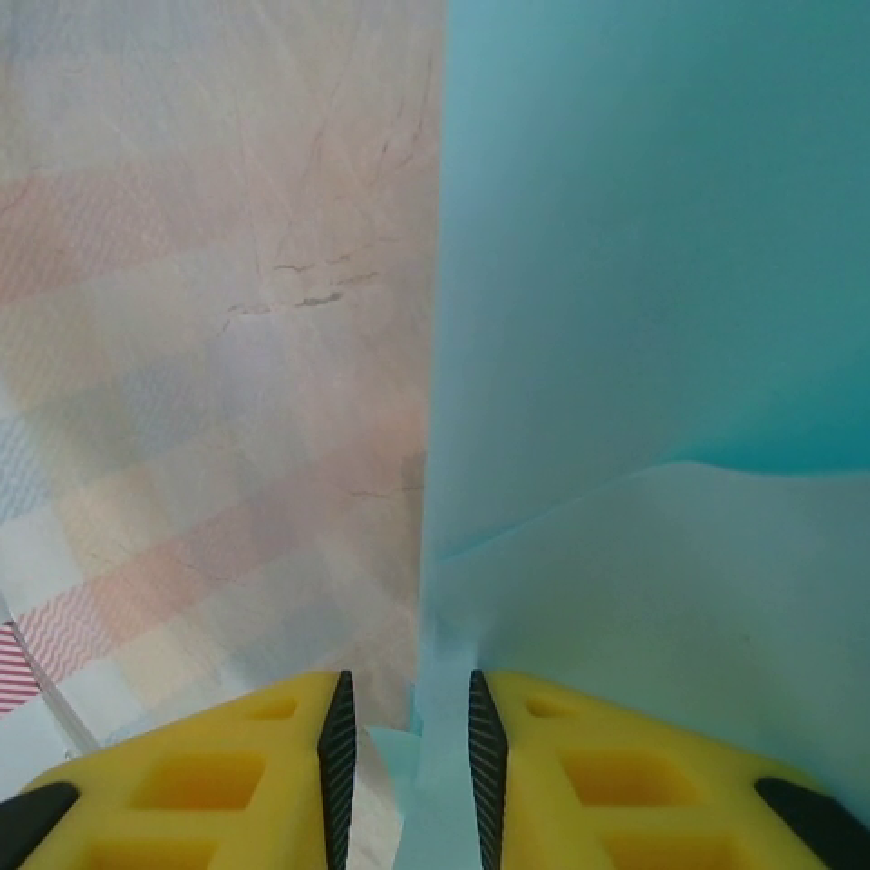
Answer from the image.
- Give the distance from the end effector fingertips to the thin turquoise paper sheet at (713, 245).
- 6.8 centimeters away.
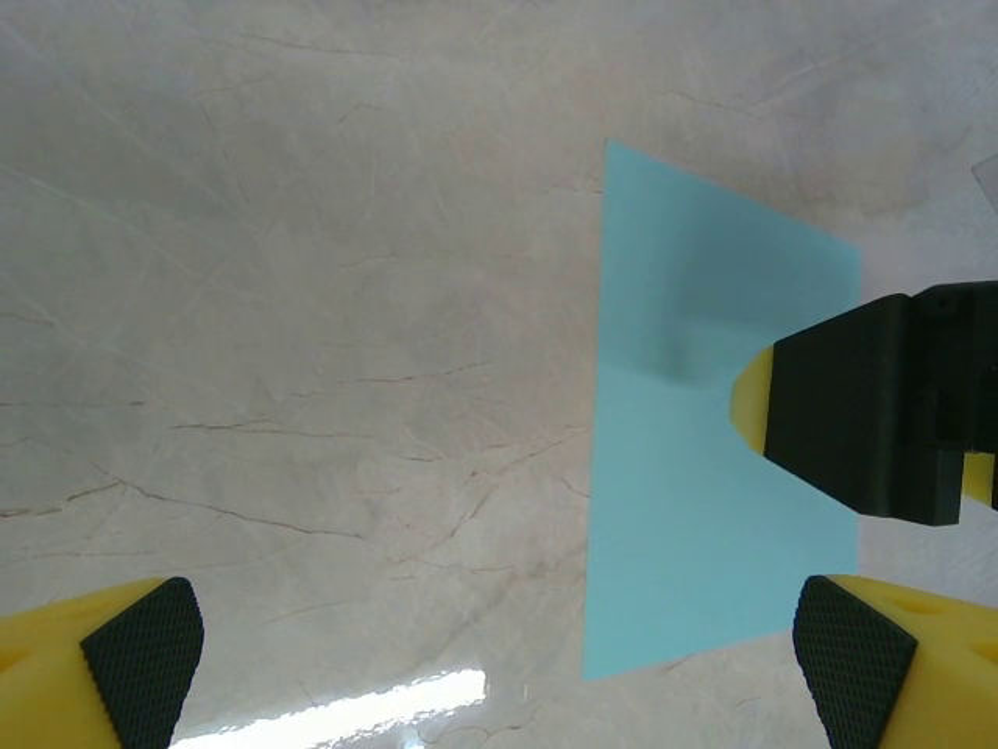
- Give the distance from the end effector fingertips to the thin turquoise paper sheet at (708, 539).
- 18.0 centimeters away.
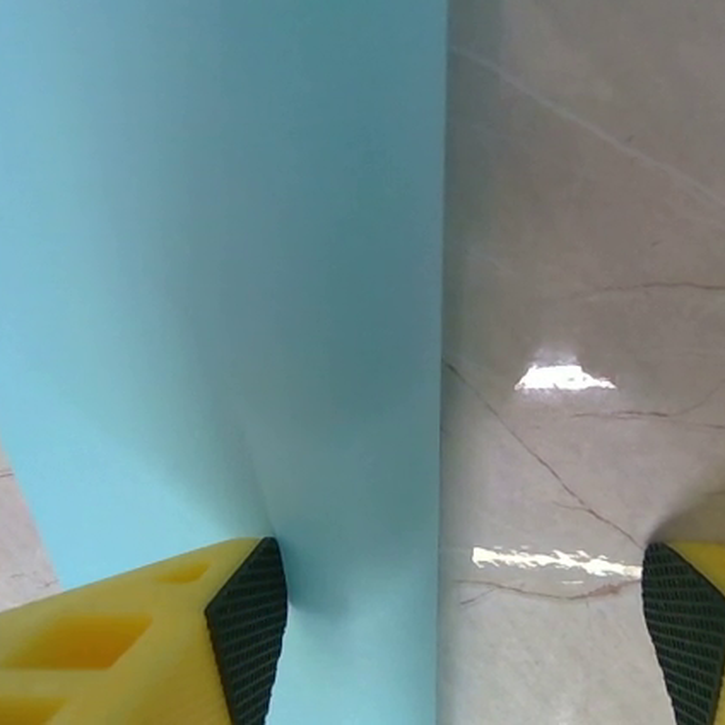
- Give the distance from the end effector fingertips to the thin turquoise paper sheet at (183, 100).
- 7.1 centimeters away.
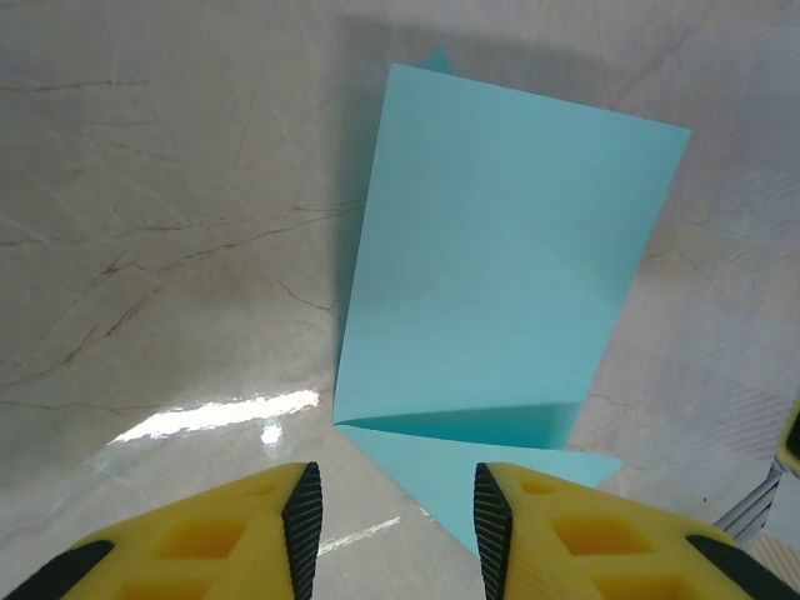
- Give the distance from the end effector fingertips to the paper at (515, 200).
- 8.1 centimeters away.
